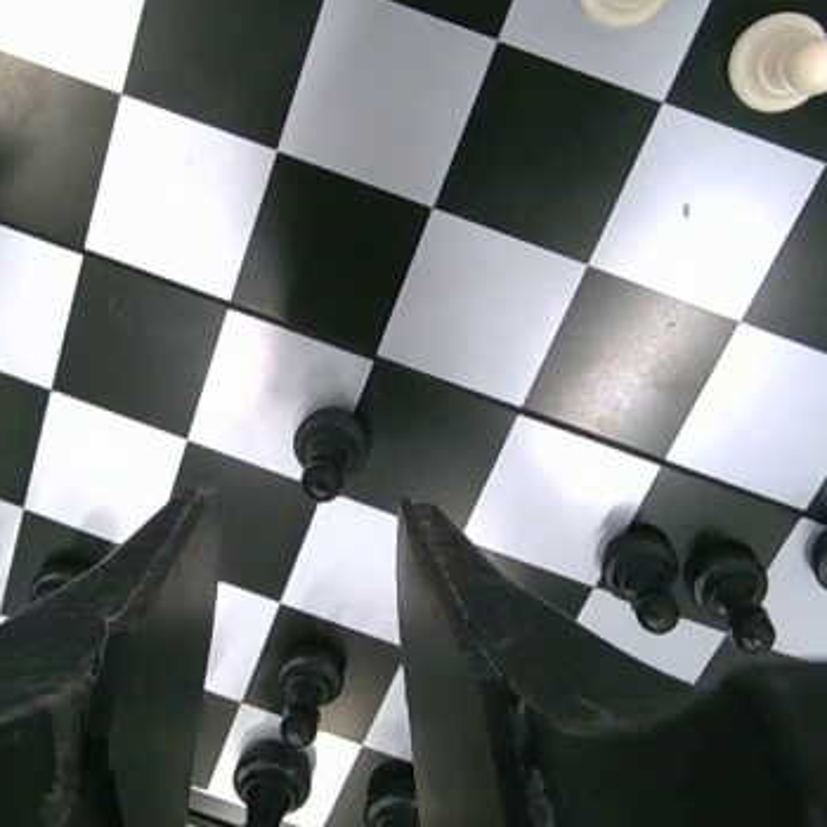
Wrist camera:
(1) Which way must the camera pan, right or left, for the small black-and-white checked chessboard at (230, 180) to leave the frame without ever passing the middle?
Solution: right
(2) If the gripper is at the image centre, which way, right or left, must it move in the image to reach the small black-and-white checked chessboard at (230, 180)?
Solution: left
